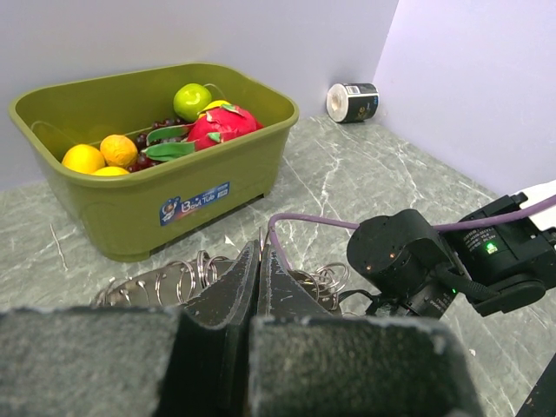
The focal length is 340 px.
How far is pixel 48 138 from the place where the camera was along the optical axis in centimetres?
51.9

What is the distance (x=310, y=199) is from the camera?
0.663 meters

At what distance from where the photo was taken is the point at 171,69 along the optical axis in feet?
2.056

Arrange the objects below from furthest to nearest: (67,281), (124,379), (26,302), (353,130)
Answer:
(353,130) > (67,281) > (26,302) > (124,379)

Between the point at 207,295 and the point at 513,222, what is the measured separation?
29.7cm

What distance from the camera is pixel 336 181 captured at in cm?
72.2

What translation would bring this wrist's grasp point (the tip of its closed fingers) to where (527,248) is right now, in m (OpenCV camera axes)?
(0.205, 0.012, 0.117)

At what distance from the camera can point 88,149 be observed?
546 millimetres

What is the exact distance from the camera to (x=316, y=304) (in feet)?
0.272

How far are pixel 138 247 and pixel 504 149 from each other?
798 millimetres

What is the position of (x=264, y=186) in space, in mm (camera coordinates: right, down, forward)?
(-22, -44, 614)

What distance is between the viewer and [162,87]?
632mm

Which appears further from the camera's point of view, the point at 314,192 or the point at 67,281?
the point at 314,192

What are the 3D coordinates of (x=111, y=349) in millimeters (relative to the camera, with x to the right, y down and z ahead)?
(-15, 13, 32)

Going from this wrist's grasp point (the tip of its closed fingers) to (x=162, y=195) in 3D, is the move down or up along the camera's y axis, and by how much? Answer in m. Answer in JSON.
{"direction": "up", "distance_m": 0.037}

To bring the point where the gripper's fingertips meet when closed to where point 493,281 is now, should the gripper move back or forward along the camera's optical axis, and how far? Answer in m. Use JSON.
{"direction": "forward", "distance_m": 0.130}

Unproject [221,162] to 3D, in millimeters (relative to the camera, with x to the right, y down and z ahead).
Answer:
(-77, -66, 472)

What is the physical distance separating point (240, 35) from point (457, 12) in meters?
0.497

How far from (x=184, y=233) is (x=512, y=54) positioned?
755mm

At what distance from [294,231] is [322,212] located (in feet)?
0.264

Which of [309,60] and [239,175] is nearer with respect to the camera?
[239,175]

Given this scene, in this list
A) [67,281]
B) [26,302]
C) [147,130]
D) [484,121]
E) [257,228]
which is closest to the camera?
[26,302]

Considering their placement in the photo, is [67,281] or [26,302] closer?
[26,302]

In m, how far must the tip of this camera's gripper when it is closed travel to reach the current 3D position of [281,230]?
0.438

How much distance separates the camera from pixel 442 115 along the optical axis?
85.8cm

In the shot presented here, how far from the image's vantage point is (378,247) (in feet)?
0.934

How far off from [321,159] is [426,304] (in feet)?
1.684
